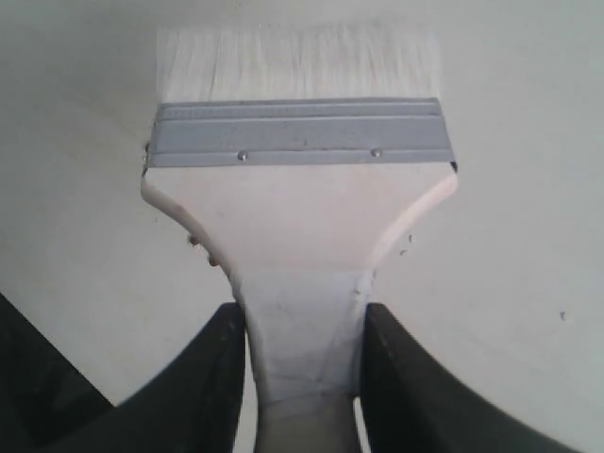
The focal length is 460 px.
Query: I'd like the distance from the camera to the paint brush seen at <297, 199>. Give it in cm. Round it. Number only.
Result: 11
Query: Next: the surface at <453, 235> or the surface at <169, 247>, which is closer to the camera?
Result: surface at <453, 235>
Query: what is distance of the surface at <471, 22> to the camera
Give it in cm. Round it. Number only.
Result: 30
Query: How far is the surface at <143, 319> from where the picture was taken, in cm? Round it. Number only.
Result: 37
Query: In this image, which is closer: the surface at <50, 142> or the surface at <494, 164>?
Result: surface at <494, 164>
Query: Let me know whether the surface at <534, 367> is farther from the camera than 20 centimeters.
Result: Yep.
